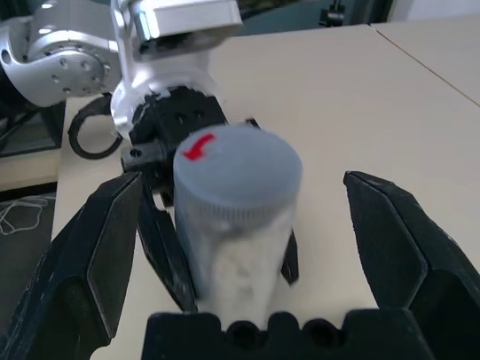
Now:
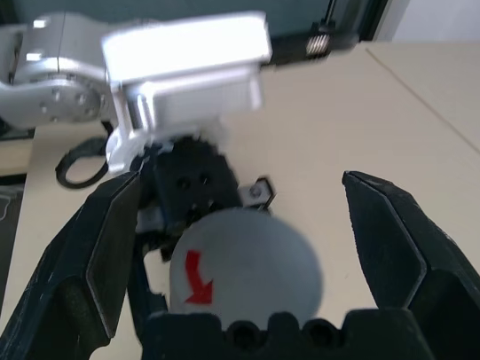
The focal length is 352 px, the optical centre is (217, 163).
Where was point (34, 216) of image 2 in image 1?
[61, 200]
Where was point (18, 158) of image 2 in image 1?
[48, 167]
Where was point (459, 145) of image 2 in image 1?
[475, 111]
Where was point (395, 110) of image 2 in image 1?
[407, 83]
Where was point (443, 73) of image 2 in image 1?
[457, 44]
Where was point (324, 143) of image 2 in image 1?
[335, 118]
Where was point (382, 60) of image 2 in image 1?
[393, 38]
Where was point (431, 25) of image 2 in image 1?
[447, 4]
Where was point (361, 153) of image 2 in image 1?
[373, 125]
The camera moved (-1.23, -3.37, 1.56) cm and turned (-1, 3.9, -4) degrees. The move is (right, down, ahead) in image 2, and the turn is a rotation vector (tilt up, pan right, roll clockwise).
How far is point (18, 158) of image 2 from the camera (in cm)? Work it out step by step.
Same point in image 1: (48, 167)
Lens distortion: small
Corrected for the turn = (48, 167) rotated by (1, -3.9, 4) degrees = (18, 148)
Parallax in y = 148 - 158 = -10 px
Pixels from centre = 148 - 163 = -15 px
Depth = (focal length * move down - pixels from centre * move ahead) / parallax = (352 * (-3.37) - (-15) * 1.56) / (-10) = (-1186.24 - (-23.4)) / (-10) = -1162.84 / (-10) = 116.3 cm
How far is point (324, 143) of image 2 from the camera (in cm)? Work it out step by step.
Same point in image 1: (335, 118)
Lens distortion: small
Corrected for the turn = (335, 118) rotated by (1, -3.9, 4) degrees = (312, 120)
Parallax in y = 120 - 143 = -23 px
Pixels from centre = 120 - 163 = -43 px
Depth = (focal length * move down - pixels from centre * move ahead) / parallax = (352 * (-3.37) - (-43) * 1.56) / (-23) = (-1186.24 - (-67.08)) / (-23) = -1119.16 / (-23) = 48.7 cm
